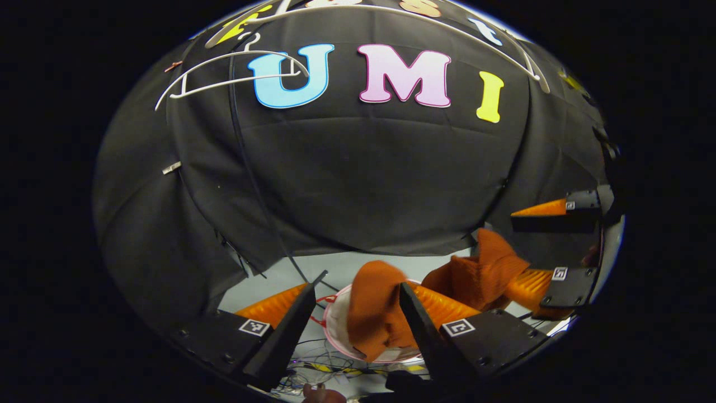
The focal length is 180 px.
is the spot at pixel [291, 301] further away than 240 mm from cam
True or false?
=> False
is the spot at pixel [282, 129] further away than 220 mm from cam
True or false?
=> True
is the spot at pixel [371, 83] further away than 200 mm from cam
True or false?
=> True
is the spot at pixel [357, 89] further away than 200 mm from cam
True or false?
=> True
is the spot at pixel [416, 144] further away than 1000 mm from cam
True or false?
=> False
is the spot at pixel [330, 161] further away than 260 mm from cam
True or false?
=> True
